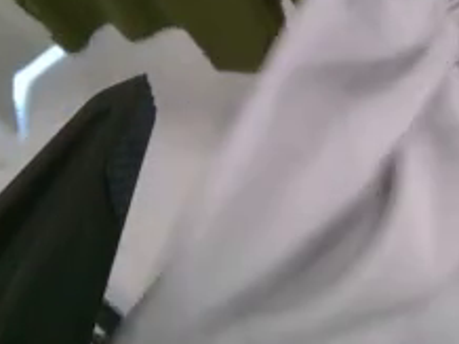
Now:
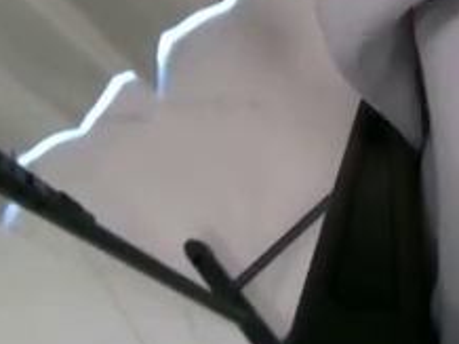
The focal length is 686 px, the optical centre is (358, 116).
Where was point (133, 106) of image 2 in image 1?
out of view
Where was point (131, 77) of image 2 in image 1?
out of view
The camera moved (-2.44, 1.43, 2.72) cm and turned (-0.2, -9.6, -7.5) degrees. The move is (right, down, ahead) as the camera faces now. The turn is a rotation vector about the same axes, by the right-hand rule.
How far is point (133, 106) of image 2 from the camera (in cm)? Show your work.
In image 1: out of view, so can't triangulate
Depth by eye ≈ 150.9 cm
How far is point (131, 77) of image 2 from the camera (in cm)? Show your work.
In image 1: out of view, so can't triangulate
Depth by eye ≈ 152.9 cm
